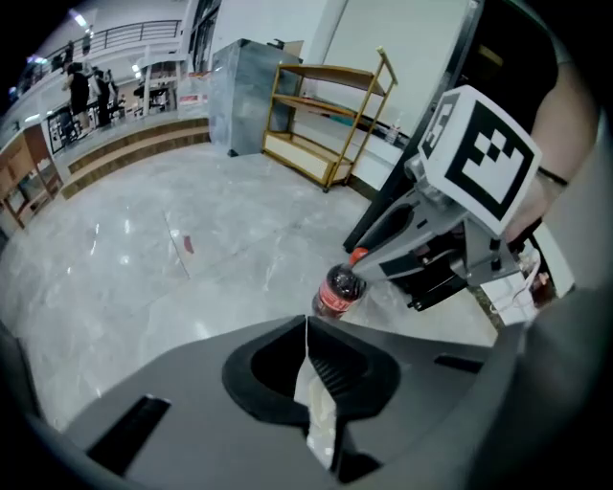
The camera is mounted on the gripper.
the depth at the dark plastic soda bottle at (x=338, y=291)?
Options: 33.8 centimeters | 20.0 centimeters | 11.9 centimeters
20.0 centimeters
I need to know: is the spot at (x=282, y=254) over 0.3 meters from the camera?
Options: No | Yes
Yes
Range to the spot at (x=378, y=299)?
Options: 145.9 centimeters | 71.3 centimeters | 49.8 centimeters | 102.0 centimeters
49.8 centimeters
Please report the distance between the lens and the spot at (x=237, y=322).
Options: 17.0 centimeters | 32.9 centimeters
32.9 centimeters
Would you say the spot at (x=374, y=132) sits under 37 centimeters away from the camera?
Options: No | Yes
No
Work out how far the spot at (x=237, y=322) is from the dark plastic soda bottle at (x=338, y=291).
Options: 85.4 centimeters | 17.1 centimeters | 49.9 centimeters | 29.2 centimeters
29.2 centimeters
